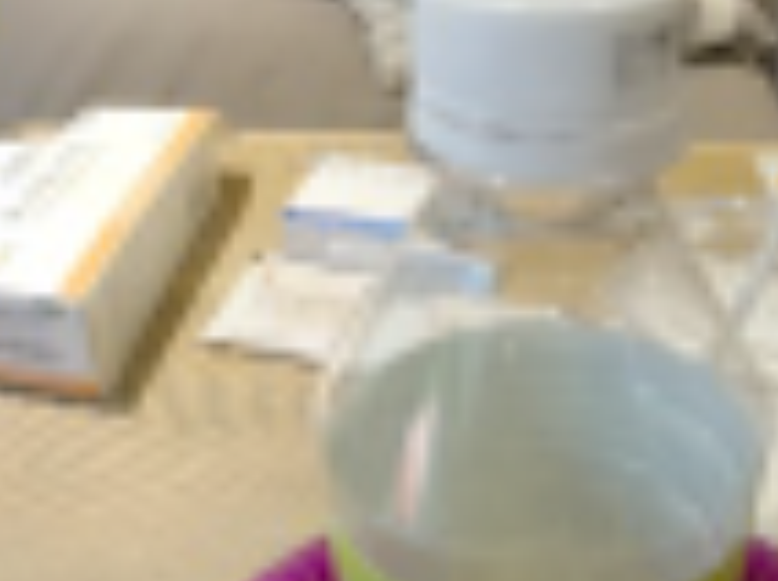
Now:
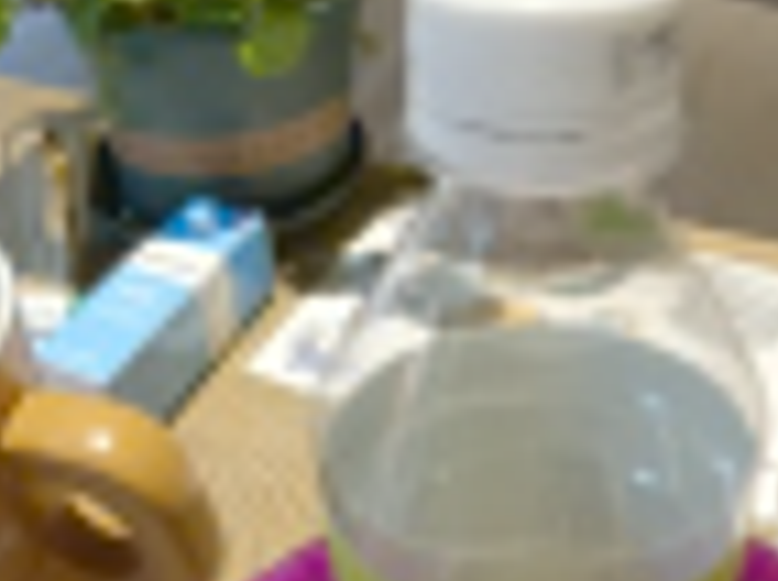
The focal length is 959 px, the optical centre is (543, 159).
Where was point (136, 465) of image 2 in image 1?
out of view
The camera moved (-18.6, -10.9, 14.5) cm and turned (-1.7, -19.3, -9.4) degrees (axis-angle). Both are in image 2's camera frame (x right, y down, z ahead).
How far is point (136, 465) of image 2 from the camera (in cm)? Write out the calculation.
Match in image 1: out of view, so can't triangulate
Depth by eye ≈ 19.1 cm
